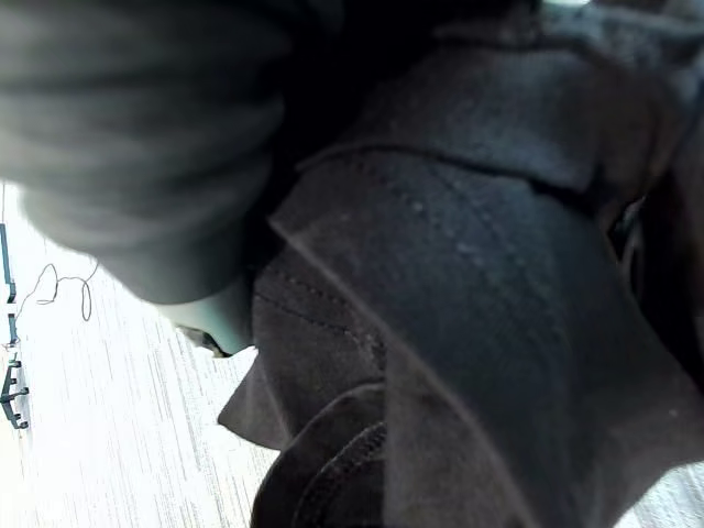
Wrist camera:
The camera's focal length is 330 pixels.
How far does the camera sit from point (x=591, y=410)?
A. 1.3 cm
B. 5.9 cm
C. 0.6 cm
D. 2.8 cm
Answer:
B.
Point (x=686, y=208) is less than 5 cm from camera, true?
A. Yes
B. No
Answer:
B.
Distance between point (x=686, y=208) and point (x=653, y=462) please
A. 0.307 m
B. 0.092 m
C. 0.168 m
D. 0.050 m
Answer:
D.
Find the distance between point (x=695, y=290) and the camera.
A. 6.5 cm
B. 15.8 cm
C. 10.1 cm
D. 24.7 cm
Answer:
A.
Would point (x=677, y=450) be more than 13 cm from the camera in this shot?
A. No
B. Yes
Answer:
A.
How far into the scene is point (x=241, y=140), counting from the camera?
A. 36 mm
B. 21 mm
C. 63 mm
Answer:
C.
